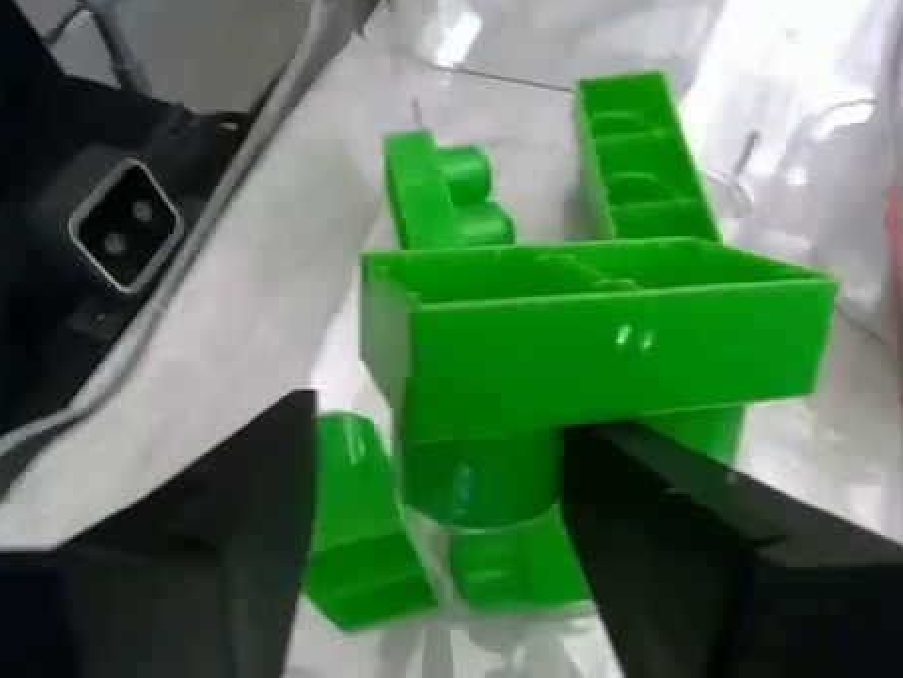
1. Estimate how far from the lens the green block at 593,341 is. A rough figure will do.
0.08m.
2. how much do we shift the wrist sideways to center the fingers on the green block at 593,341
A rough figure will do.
Right 0.02m.
